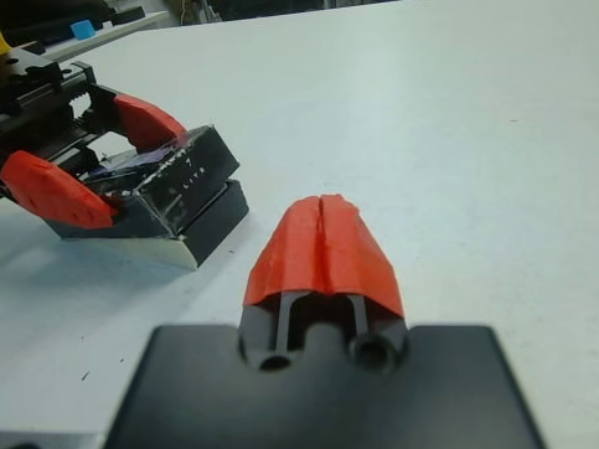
the spot at (51, 391) distance from lens: 144 mm
the spot at (579, 402)-to-spot at (577, 305) depth gap: 24 mm
camera depth of the spot at (577, 263): 138 mm
Euclidean distance the spot at (525, 292) to the spot at (577, 305): 17 mm
distance the spot at (577, 263) to the spot at (572, 423): 66 mm
depth reading for the spot at (525, 292): 134 mm
estimated depth of the spot at (532, 339): 119 mm
